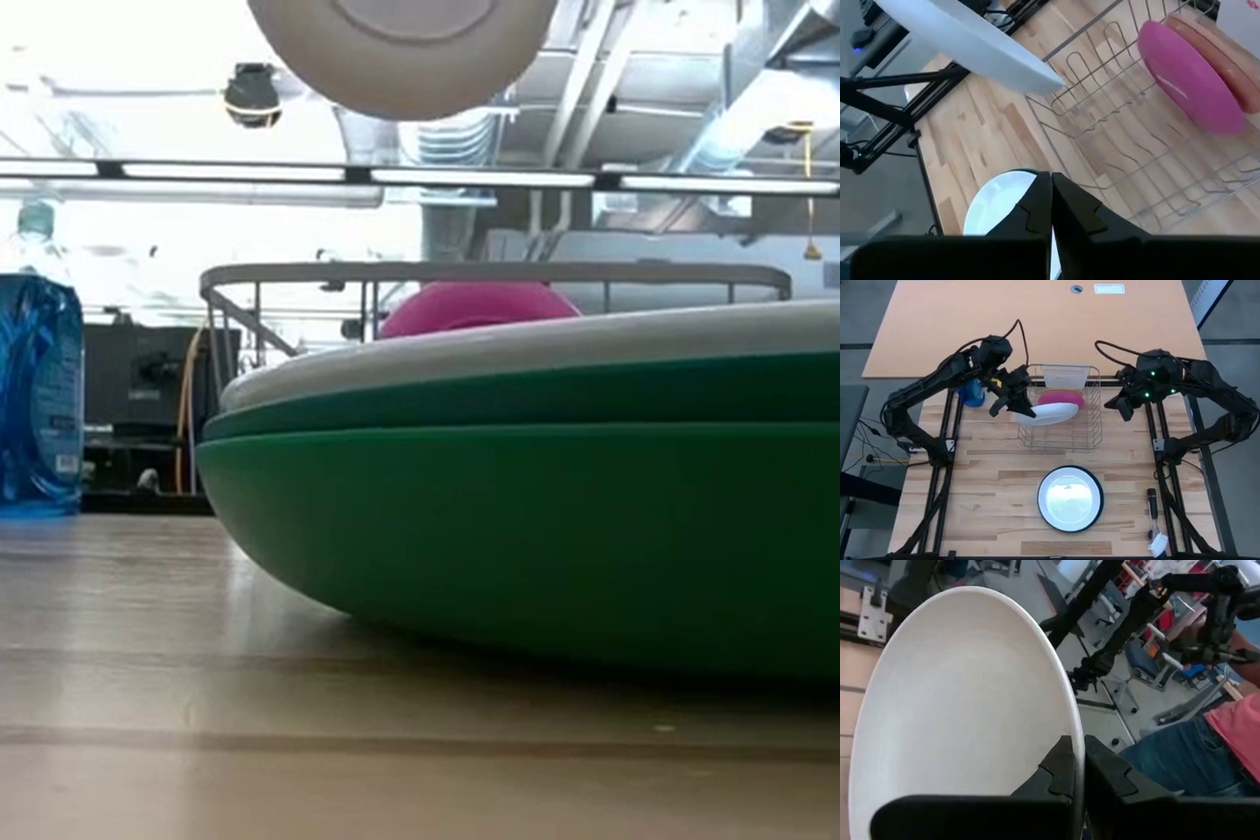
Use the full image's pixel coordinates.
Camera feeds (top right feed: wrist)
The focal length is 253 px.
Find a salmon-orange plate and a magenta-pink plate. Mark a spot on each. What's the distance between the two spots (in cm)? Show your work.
Salmon-orange plate: pixel (1234, 65), depth ≈ 27.1 cm
Magenta-pink plate: pixel (1184, 74), depth ≈ 28.4 cm
Difference in the image plane ≈ 4.6 cm
Depth difference = 28.4 − 27.1 = 1.3 cm
Total distance = √(difference in the image plane² + depth difference²) = √(4.6² + 1.3²) = 4.8 cm
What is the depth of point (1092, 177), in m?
0.47
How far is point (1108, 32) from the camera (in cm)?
55.1
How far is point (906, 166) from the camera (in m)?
2.00
